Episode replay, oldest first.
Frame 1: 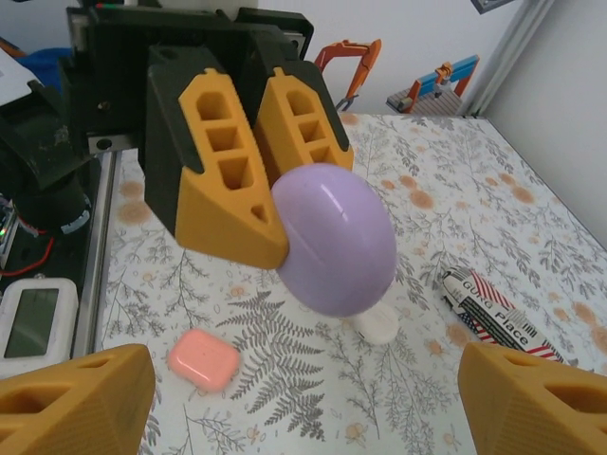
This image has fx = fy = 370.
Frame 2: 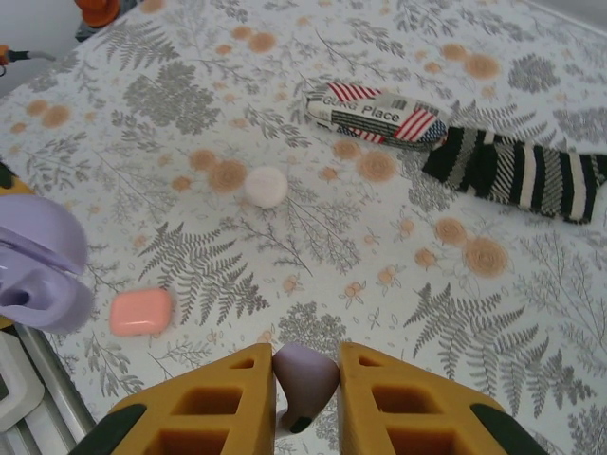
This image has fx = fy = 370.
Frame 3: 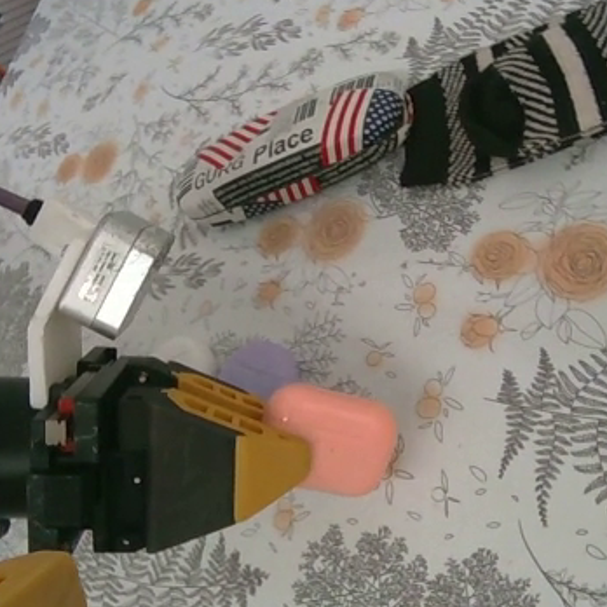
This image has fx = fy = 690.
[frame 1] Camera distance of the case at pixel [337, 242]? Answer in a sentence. The case at pixel [337, 242] sits about 10.2 cm away.
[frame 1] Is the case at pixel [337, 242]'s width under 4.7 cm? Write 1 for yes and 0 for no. 1
